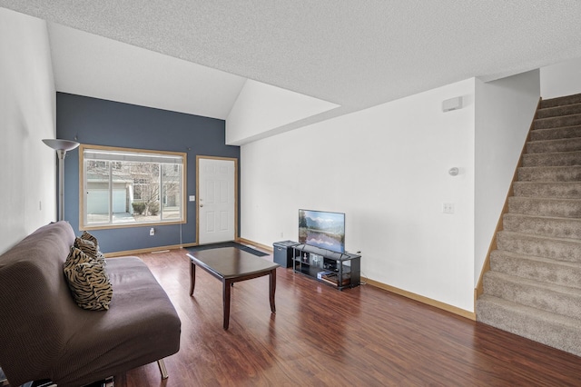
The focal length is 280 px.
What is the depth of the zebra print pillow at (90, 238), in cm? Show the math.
Opposite edges: (80, 235), (98, 246)
True size ≈ 22.3 cm
Size in pixels = sqrt((98 - 80)^2 + (246 - 235)^2) = 21 px
Depth = focal length * true size / size in pixels = 280 * 22.3 / 21 = 297.3 cm
